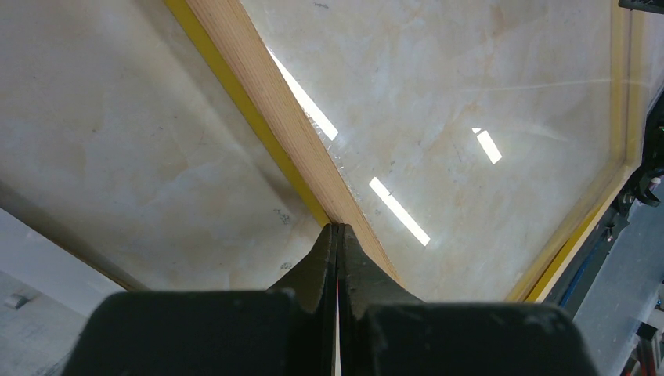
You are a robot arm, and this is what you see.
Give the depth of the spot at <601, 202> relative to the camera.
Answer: 14 inches from the camera.
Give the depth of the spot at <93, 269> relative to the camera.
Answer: 4 inches from the camera.
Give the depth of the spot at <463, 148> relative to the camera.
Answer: 9 inches from the camera.
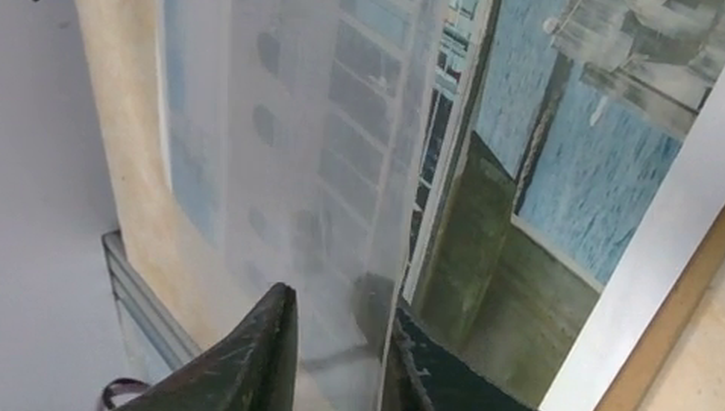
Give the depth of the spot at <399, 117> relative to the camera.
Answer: 9 inches from the camera.
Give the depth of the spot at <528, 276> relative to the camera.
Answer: 8 inches from the camera.
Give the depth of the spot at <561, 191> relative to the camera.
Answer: 7 inches from the camera.
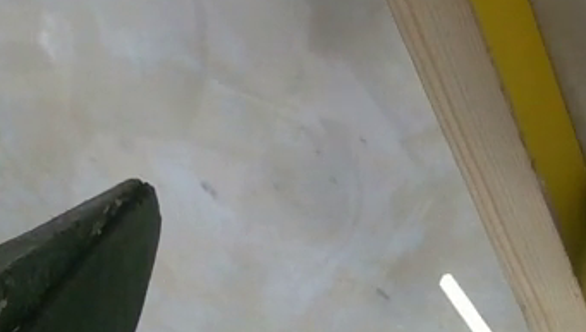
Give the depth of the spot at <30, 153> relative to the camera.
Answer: 10 inches from the camera.
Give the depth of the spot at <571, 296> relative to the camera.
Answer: 6 inches from the camera.
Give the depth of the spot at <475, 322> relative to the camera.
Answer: 8 inches from the camera.
